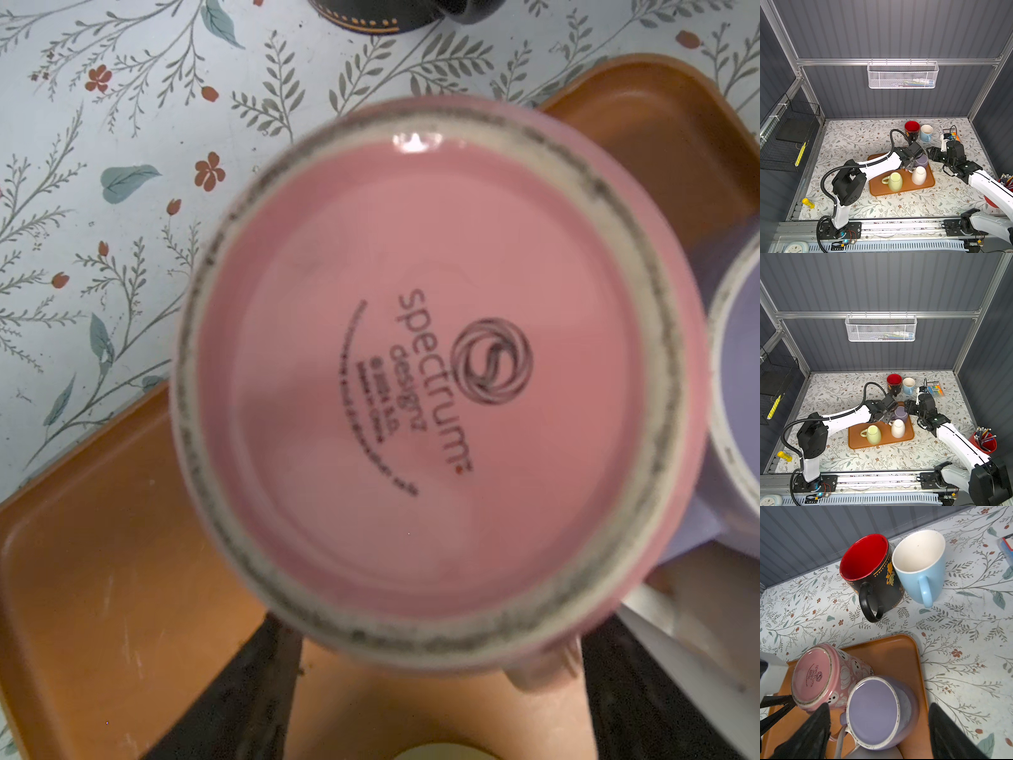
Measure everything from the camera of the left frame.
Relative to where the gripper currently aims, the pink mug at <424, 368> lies 0.2 cm to the left and 5.9 cm up.
